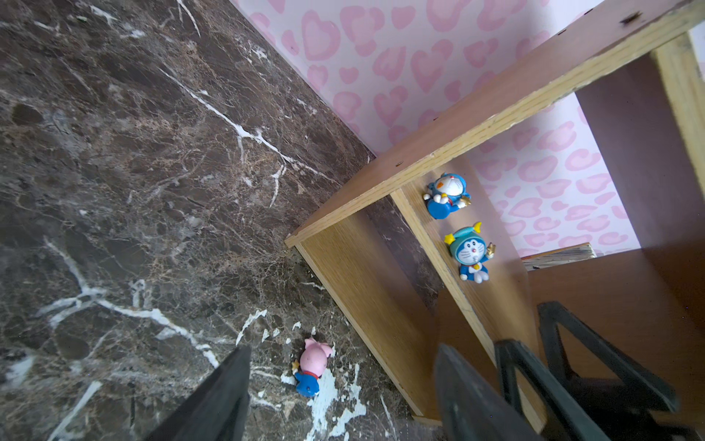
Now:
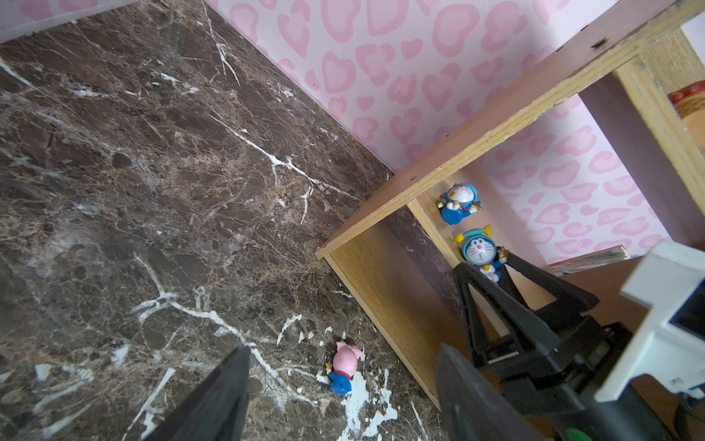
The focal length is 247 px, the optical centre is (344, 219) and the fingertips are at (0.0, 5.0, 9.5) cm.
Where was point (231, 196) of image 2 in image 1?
[185, 171]
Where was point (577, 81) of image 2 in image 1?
[606, 60]
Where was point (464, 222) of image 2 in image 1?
[451, 217]
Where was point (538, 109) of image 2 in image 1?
[555, 93]
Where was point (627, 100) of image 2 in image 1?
[660, 89]
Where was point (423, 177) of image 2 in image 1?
[411, 164]
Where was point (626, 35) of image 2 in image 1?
[673, 6]
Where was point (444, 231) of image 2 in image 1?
[429, 226]
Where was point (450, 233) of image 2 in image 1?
[435, 229]
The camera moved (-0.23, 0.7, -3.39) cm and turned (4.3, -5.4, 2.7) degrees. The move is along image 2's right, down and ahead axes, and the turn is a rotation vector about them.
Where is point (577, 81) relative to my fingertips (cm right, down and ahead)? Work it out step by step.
In image 1: (606, 60)
Lens distortion: small
Without the rotation = (606, 60) rotated by (-4.3, 5.4, -2.7) degrees = (638, 56)
Shift in x = 638 - 577 = 61 px
Pixels from centre = 638 - 344 = 294 px
Depth = (focal length · move right - pixels from centre · move ahead) / shift = (247 · (-0.23) - 294 · (-3.39)) / 61 = (-56.81 - (-996.66)) / 61 = 939.85 / 61 = 15.4 cm
Right of the camera ≈ 14.5 cm
Down from the camera ≈ -8.1 cm
Offset = (right, down, depth) - fingertips = (14.5, -8.1, 15.4) - (0.0, 5.0, 9.5) = (14.5, -13.1, 5.9) cm
Between the fingers? no
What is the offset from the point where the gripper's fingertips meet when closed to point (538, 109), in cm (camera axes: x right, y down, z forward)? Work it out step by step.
In image 1: (555, 93)
Lens distortion: small
Without the rotation = (555, 93) rotated by (-4.3, 5.4, -2.7) degrees = (583, 95)
Shift in x = 583 - 538 = 45 px
Pixels from centre = 583 - 344 = 239 px
Depth = (focal length · move right - pixels from centre · move ahead) / shift = (247 · (-0.23) - 239 · (-3.39)) / 45 = (-56.81 - (-810.21)) / 45 = 753.4 / 45 = 16.7 cm
Right of the camera ≈ 13.2 cm
Down from the camera ≈ -7.0 cm
Offset = (right, down, depth) - fingertips = (13.2, -7.0, 16.7) - (0.0, 5.0, 9.5) = (13.2, -12.0, 7.2) cm
Between the fingers? no
